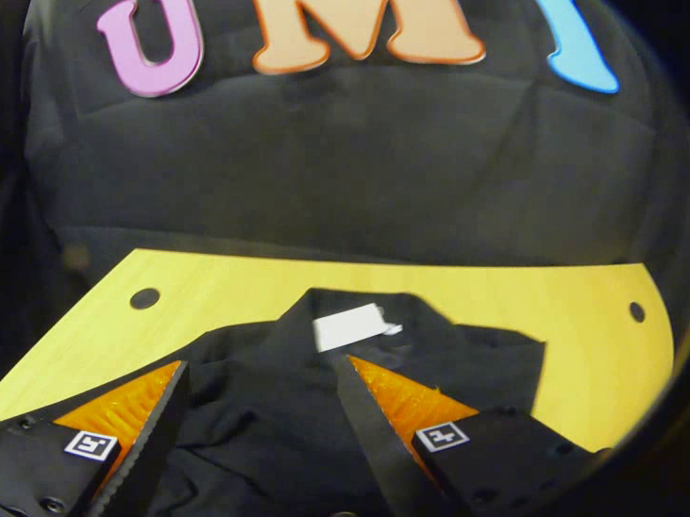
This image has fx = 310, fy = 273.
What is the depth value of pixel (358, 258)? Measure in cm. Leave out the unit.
56.0
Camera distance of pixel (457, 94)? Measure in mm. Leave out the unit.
374
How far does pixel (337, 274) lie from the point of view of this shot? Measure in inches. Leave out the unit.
18.3
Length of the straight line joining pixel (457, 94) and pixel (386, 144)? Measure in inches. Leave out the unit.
5.7
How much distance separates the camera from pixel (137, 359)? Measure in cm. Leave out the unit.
29.0
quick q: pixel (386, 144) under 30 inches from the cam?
Yep
